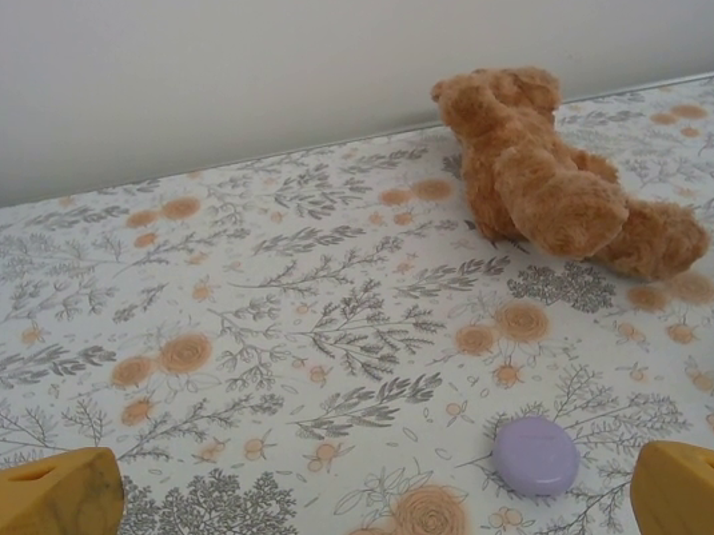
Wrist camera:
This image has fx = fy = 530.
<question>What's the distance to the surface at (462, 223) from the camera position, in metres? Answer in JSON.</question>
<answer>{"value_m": 0.502}</answer>
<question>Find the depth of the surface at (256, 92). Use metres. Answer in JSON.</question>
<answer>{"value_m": 0.627}</answer>
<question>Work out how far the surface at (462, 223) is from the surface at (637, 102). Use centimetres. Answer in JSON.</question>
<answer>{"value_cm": 34.9}</answer>
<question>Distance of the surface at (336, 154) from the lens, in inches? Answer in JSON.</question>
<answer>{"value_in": 24.3}</answer>
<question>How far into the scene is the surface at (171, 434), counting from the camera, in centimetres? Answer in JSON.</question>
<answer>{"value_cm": 35.5}</answer>
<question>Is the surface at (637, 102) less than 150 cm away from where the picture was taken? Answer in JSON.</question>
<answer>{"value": true}</answer>
